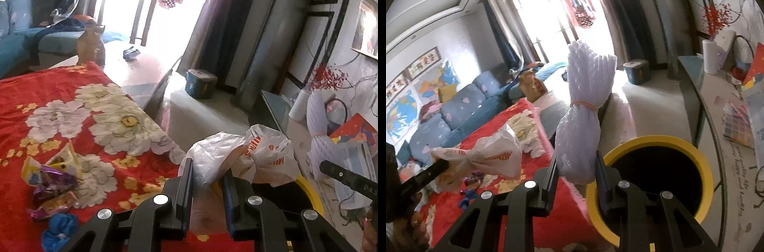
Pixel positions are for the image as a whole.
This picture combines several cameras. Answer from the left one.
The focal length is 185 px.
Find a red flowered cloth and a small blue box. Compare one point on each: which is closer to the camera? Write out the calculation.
Red flowered cloth: at (59, 108), depth ≈ 33.2 cm
Small blue box: at (200, 83), depth ≈ 186.0 cm
Compare the depths: 33.2 < 186.0
Closer: red flowered cloth
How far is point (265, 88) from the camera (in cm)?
192.5
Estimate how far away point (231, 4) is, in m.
1.698
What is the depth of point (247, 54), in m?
2.035
